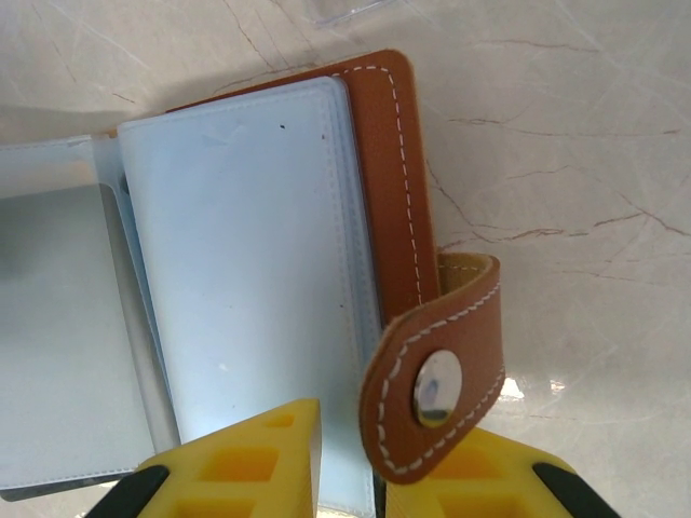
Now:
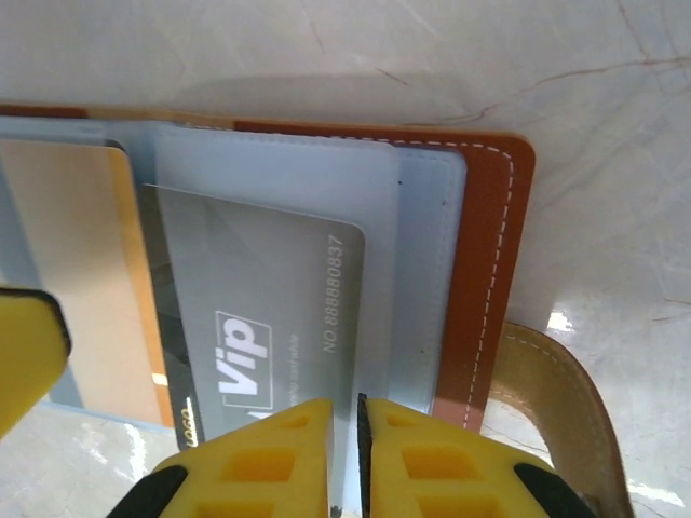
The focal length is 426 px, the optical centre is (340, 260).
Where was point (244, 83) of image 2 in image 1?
[28, 113]
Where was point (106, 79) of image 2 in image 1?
out of view
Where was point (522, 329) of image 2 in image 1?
moved
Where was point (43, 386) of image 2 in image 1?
moved
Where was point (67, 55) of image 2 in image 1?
out of view
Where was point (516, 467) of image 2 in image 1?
on the gripper
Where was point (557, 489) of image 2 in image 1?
on the gripper
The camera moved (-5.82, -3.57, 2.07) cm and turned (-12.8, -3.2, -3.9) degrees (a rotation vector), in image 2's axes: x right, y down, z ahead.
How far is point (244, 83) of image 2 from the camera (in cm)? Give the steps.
Match in image 1: (28, 113)
Lens distortion: small
Corrected for the turn = (28, 113) rotated by (12.8, 3.2, 3.9) degrees = (45, -18)
Parallax in x = 45 - 244 = -199 px
Pixels from centre = 45 - 340 = -295 px
Depth = (focal length × move right - pixels from centre × move ahead) / parallax = (426 × (-5.82) - (-295) × 2.07) / (-199) = (-2479.32 - (-610.65)) / (-199) = -1868.67 / (-199) = 9.4 cm
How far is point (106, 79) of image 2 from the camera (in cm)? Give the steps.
Match in image 1: out of view, so can't triangulate
Estimated depth ≈ 10.0 cm
